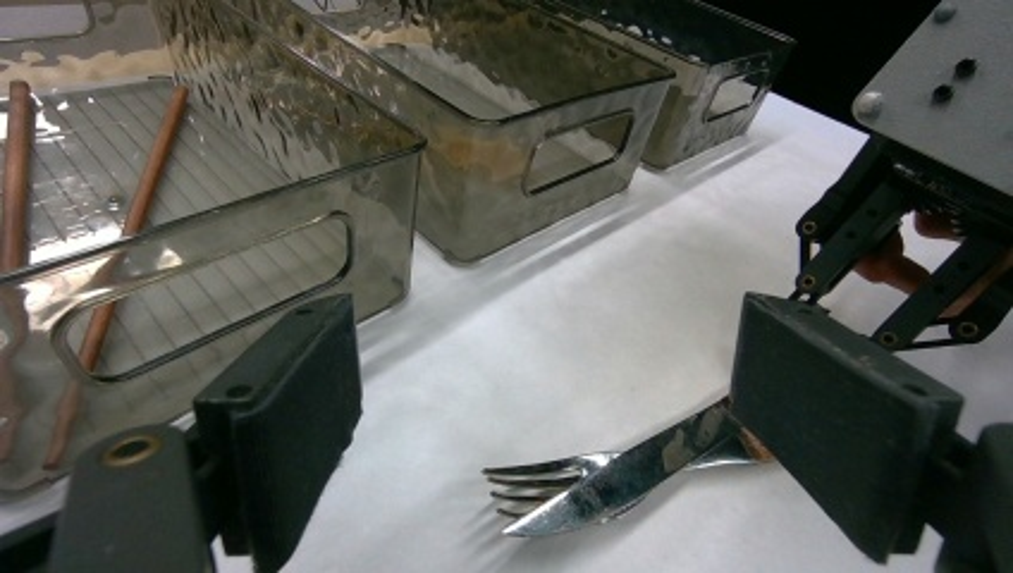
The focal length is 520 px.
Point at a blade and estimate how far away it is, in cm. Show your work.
Position in the image: (662, 454)
Edges: (612, 463), (635, 499)
Apparent size = √((635 - 612)² + (499 - 463)²) = 43 px
True size ≈ 1.4 cm
Depth = focal length · true size / apparent size = 520 · 1.4 / 43 = 16.9 cm
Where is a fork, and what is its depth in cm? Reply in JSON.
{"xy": [529, 483], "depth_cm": 17.3}
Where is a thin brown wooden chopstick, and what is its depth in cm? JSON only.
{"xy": [68, 407], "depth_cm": 13.8}
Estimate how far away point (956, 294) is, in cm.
17.6
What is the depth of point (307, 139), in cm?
24.3
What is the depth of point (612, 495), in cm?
17.3
